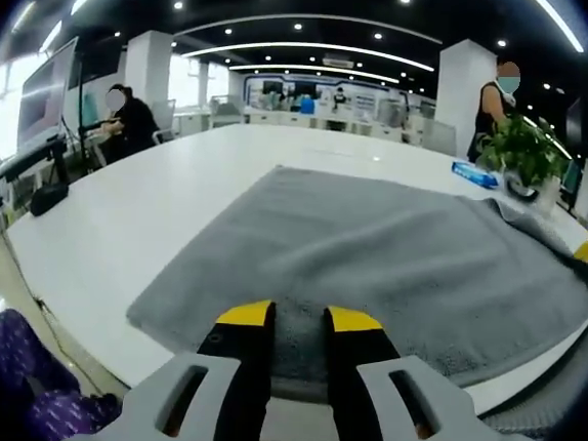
Question: Is the spot at column 467, row 244 nearer to the point the photo was taken from than the spot at column 189, row 359?
Answer: no

Question: Relative to the spot at column 330, row 167, how far back does the spot at column 258, row 41 sit in cm?
Answer: approximately 346.2 centimeters

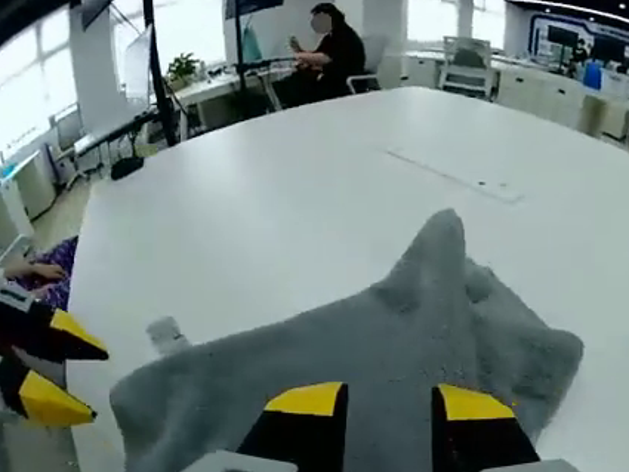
Question: Is the spot at column 320, row 372 nearer to the point the photo was taken from than the spot at column 202, row 201?
Answer: yes

Question: Relative to the spot at column 502, row 231, how far back does the spot at column 243, row 199 sit in cm?
Answer: approximately 14.1 centimeters

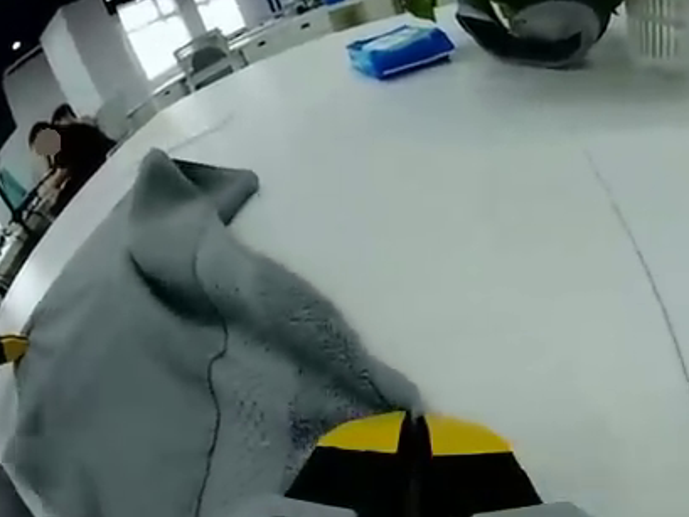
Question: Is the spot at column 336, row 56 nearer to the point the photo was taken from than the spot at column 283, row 335?
Answer: no

Question: Relative to the spot at column 683, row 177, how far back does the spot at column 208, row 24 sit in cm?
Answer: approximately 501.5 centimeters

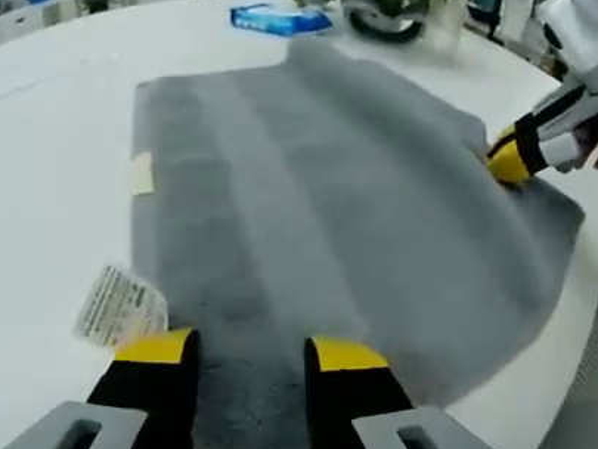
Question: Is the spot at column 115, row 260 nearer to the point the photo was taken from than the spot at column 479, row 144?
Answer: yes

Question: Relative to the spot at column 449, row 374, how far back does the spot at column 436, row 309 sit in cm?
Answer: approximately 2.3 centimeters

